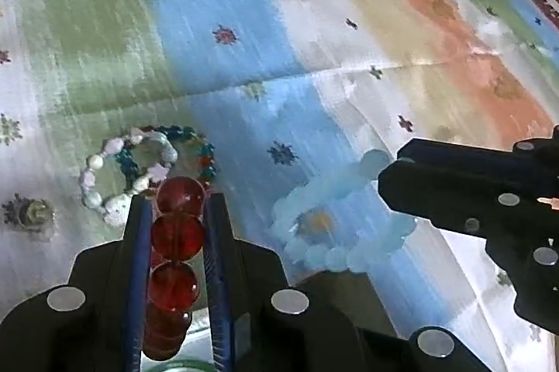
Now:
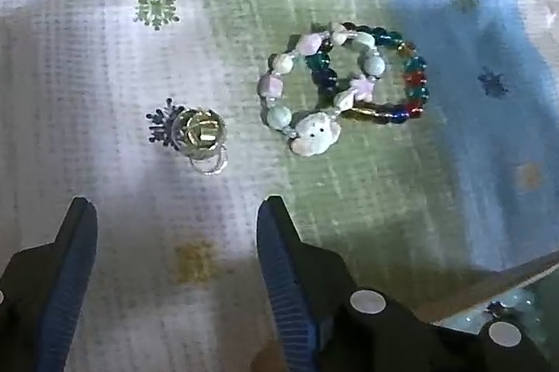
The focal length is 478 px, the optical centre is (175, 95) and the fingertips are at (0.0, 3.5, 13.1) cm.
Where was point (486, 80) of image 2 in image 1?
[276, 151]
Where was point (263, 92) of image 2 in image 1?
[82, 183]
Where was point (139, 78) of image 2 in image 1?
out of view
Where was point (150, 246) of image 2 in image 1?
[9, 295]
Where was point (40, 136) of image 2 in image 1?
out of view
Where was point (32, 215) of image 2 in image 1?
out of view
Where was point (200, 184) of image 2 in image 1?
[40, 249]
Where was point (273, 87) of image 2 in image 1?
[88, 179]
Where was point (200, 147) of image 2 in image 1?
[38, 224]
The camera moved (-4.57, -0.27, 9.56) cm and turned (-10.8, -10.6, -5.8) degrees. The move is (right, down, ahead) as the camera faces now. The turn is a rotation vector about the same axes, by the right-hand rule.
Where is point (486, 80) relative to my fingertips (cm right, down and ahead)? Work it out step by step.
Same point in image 1: (276, 151)
Lens distortion: too large to triangulate
Depth by eye ≈ 23.5 cm
Right of the camera ≈ 18.0 cm
Down from the camera ≈ -0.9 cm
Offset = (right, down, depth) − fingertips = (18.0, -0.9, 23.5) − (0.0, 3.5, 13.1) = (18.0, -4.4, 10.4) cm
Between the fingers? no
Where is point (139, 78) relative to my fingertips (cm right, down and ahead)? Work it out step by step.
Same point in image 1: out of view, so can't triangulate
Depth by eye ≈ 20.8 cm
Right of the camera = (x − centre x) × depth / focal length = (139 − 175) × 20.8 / 478 = -1.6 cm
Down from the camera = (y − centre y) × depth / focal length = (78 − 95) × 20.8 / 478 = -0.7 cm
Offset = (right, down, depth) − fingertips = (-1.6, -0.7, 20.8) − (0.0, 3.5, 13.1) = (-1.6, -4.2, 7.7) cm
Between the fingers? no
